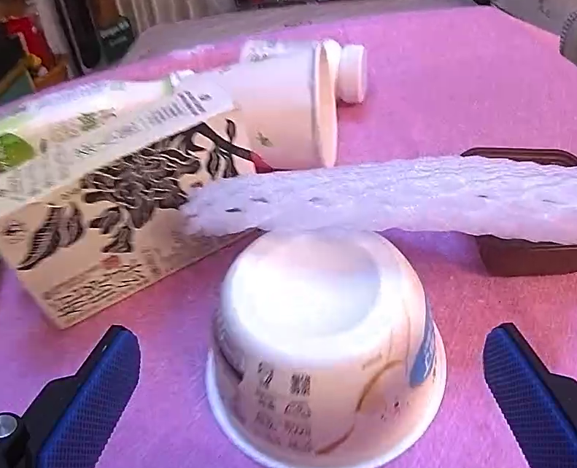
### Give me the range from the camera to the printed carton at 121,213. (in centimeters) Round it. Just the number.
18

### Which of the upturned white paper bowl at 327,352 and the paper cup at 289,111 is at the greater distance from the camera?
paper cup

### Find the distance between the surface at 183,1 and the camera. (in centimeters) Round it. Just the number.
247

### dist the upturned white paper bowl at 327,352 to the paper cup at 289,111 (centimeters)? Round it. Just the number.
14

